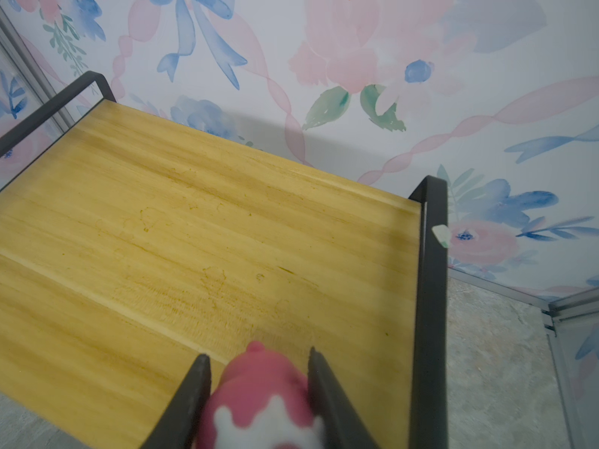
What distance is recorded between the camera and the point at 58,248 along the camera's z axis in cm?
13.8

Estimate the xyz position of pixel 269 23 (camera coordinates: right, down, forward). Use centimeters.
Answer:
(-4.2, -25.2, 33.4)

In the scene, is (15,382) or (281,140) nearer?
(15,382)

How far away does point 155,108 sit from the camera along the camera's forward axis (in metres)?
0.476

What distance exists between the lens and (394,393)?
0.140 metres

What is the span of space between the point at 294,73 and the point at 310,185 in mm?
253

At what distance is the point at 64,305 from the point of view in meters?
0.124

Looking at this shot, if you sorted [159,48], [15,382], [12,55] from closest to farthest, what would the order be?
[15,382], [159,48], [12,55]

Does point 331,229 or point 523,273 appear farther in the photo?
point 523,273

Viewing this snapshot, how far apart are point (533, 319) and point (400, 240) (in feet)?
1.889

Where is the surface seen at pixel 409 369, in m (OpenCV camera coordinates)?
(0.057, 0.073, 0.147)

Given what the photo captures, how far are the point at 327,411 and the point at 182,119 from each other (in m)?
0.545

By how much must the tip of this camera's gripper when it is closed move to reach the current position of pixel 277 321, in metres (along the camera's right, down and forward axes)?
(0.003, 0.002, 0.052)

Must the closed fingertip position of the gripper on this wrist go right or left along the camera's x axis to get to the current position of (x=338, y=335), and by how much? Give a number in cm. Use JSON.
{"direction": "right", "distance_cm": 3.8}

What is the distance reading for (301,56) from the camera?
357 mm

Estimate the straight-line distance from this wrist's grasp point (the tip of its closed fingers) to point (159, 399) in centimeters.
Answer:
6.4

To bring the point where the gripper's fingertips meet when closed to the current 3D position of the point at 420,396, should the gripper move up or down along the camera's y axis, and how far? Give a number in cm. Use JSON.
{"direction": "down", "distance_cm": 2.0}

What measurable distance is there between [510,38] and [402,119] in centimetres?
12.2

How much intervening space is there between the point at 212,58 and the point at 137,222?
1.094 feet

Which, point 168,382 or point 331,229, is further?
point 331,229

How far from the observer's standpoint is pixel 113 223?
15.4 cm

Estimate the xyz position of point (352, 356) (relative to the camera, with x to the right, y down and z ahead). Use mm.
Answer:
(27, 67, 145)

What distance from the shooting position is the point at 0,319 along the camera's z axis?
0.114 metres

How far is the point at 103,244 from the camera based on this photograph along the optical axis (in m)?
0.145

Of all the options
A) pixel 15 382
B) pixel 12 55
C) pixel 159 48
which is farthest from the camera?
pixel 12 55

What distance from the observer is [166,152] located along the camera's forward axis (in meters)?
0.191

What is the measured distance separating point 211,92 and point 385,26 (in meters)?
0.277
